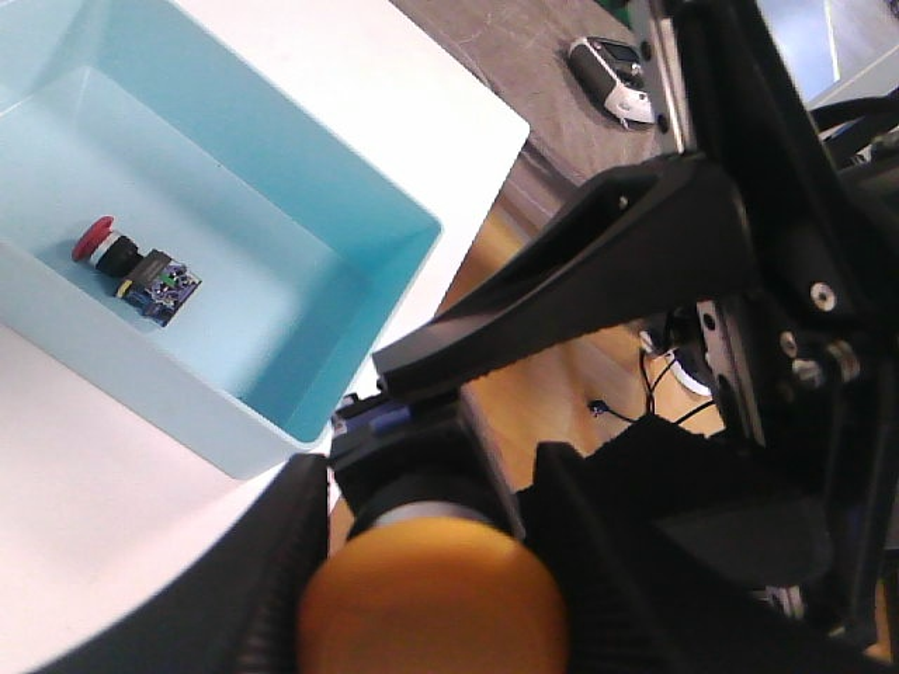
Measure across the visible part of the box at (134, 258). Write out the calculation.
Actual size ≈ 24.9 cm
Opposite edges: (65, 362), (259, 75)
Size in pixels = sqrt((259 - 65)^2 + (362 - 75)^2) = 346 px
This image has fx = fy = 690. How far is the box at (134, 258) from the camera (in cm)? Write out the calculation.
Distance = focal length * actual size / size in pixels = 690 * 24.9 / 346 = 49.7 cm
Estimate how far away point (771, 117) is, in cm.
12.1
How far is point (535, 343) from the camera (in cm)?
14.1
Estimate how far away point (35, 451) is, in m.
0.405
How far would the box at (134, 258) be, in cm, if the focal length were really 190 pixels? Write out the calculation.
Distance = focal length * actual size / size in pixels = 190 * 24.9 / 346 = 13.7 cm
